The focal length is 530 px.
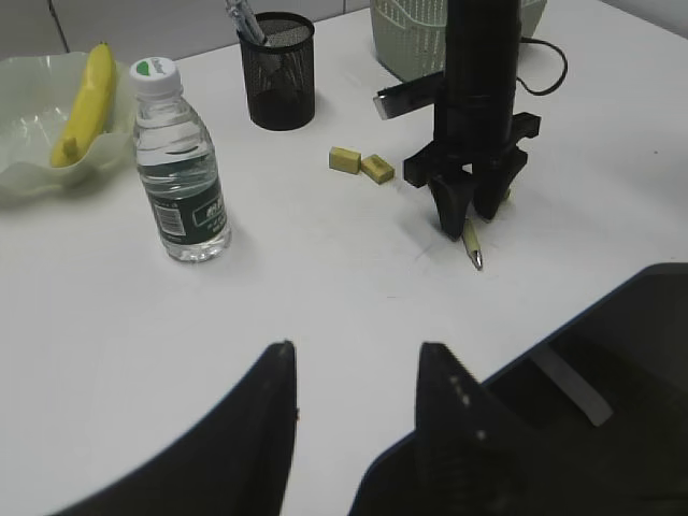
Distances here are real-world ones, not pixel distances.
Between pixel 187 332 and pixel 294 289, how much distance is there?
9.0 centimetres

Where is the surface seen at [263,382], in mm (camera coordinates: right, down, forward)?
(-15, 26, 97)

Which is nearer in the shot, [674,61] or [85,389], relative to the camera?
[85,389]

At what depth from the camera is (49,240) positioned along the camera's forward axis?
1.563 feet

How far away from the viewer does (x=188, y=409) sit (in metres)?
0.369

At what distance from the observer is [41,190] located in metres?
0.512

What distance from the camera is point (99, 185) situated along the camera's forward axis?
529mm

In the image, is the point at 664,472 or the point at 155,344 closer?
the point at 155,344

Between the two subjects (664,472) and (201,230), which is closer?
(201,230)

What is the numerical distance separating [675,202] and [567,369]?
0.716 metres

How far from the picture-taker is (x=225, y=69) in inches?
27.20

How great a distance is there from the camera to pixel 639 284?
46.2 cm

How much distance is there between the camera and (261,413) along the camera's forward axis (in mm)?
87

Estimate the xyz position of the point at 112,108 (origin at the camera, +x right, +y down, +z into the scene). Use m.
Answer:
(-0.251, -0.141, 0.577)

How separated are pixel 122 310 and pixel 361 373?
0.651ft

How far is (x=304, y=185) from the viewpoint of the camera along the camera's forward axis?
0.534 m

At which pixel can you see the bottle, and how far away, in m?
(181,176), 0.393 m

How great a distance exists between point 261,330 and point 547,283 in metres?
0.244
